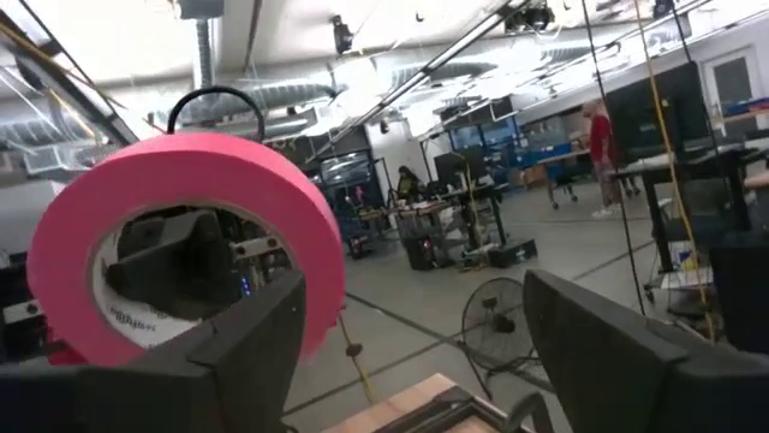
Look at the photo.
For the next grasp on the roll @ (182, 241), shift left or shift right? -> Left
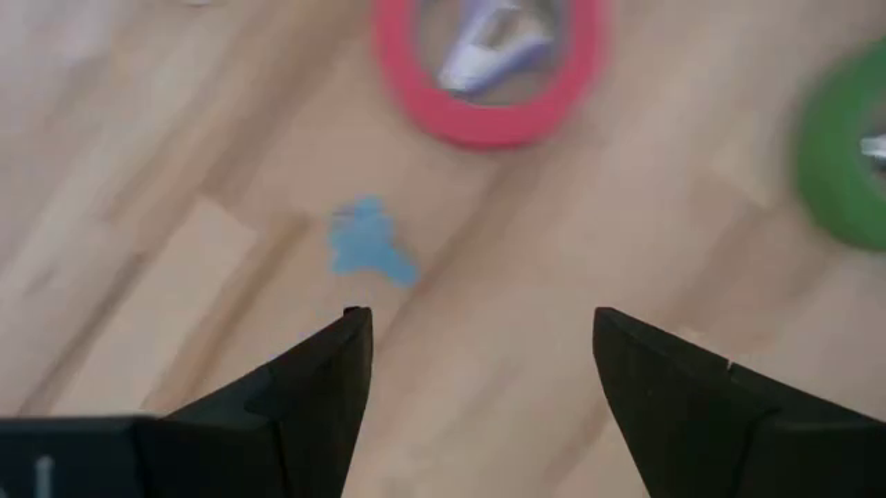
For the next grasp on the red roll @ (489, 126), shift left or shift right? -> Right
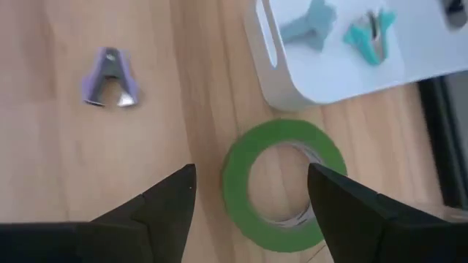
For the next grasp on the lilac staple remover @ (110, 77), shift left or shift right? -> Left
